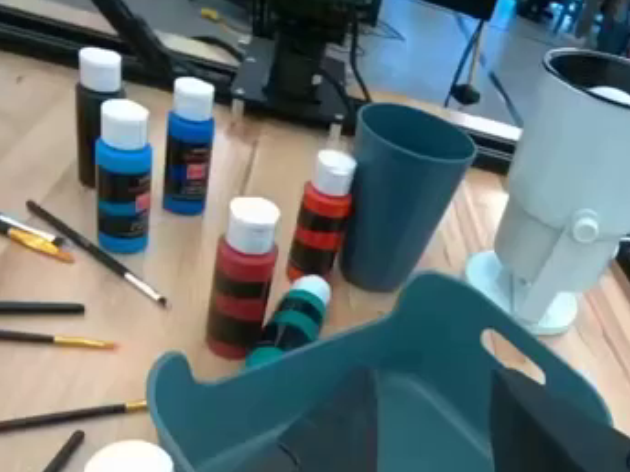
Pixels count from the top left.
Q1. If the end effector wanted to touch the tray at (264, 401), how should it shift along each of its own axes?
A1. 75 millimeters to the left / 93 millimeters down / 181 millimeters forward

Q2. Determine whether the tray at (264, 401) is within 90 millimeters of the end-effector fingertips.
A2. No

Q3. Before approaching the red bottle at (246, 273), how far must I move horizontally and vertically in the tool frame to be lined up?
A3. 89 millimeters to the left / 35 millimeters down

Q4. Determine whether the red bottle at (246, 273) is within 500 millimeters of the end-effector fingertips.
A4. Yes

